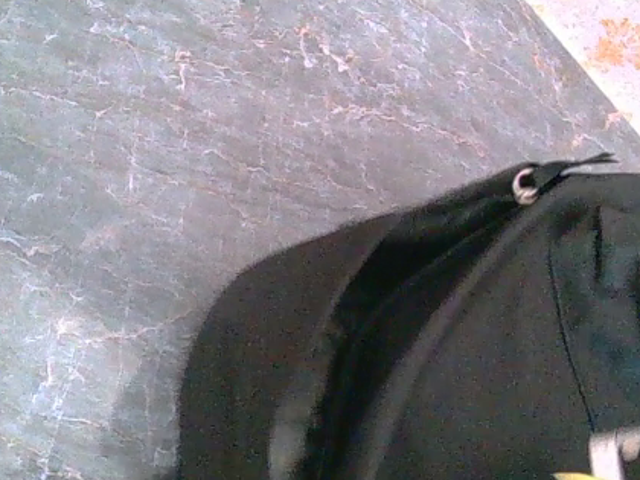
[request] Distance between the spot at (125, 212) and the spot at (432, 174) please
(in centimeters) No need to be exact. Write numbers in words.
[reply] twenty-one centimetres
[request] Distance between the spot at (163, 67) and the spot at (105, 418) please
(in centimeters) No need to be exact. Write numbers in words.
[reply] eighteen centimetres
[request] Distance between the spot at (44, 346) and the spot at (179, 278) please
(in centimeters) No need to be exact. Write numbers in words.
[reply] seven centimetres
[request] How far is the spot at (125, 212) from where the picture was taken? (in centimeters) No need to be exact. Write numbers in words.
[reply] twenty-eight centimetres
